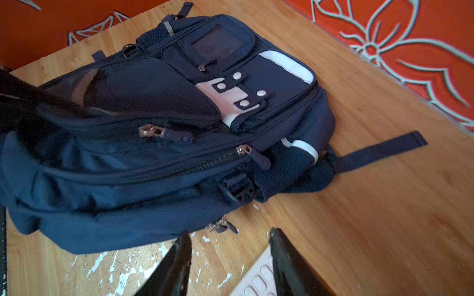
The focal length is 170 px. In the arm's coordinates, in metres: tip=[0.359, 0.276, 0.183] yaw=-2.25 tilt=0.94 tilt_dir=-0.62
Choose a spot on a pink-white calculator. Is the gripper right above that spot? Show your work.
Pink-white calculator: at (256, 282)
Going straight down, the gripper lands at: (238, 234)
Gap right in the image ~ 0.021 m
Gap up in the image ~ -0.048 m
Image right, in the arm's axes = (cos(yaw), sin(yaw)) = (cos(-2.25), sin(-2.25)) = (-0.628, -0.778)
Image up, in the arm's axes = (-sin(yaw), cos(yaw)) = (0.778, -0.628)
Move = gap right * image right + gap up * image up = 0.021 * (-0.628, -0.778) + (-0.048) * (0.778, -0.628) = (-0.051, 0.014) m
Target = tip + move = (0.359, 0.276) + (-0.051, 0.014) = (0.308, 0.290) m
Length of the move = sqrt((-0.051)**2 + 0.014**2) = 0.053 m
Lined up (within 0.02 m)? 0.053 >= 0.02, so no
